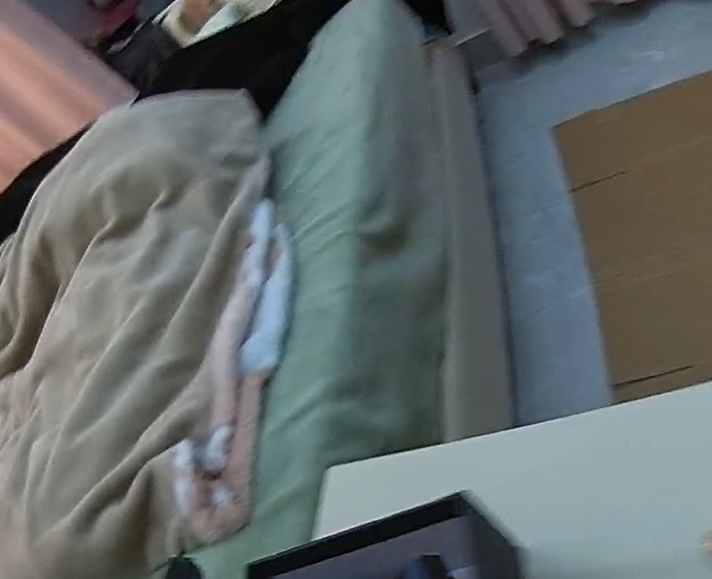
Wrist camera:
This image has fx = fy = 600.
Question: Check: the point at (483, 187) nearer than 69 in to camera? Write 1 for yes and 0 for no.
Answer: 1

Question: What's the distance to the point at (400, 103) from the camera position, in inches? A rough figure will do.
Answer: 31 in

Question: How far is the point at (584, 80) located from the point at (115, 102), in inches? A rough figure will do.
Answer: 52 in

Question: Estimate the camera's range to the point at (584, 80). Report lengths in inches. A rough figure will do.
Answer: 50 in

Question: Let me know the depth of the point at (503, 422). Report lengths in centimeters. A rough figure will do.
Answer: 65 cm

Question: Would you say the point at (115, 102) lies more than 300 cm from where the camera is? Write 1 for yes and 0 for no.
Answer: 0

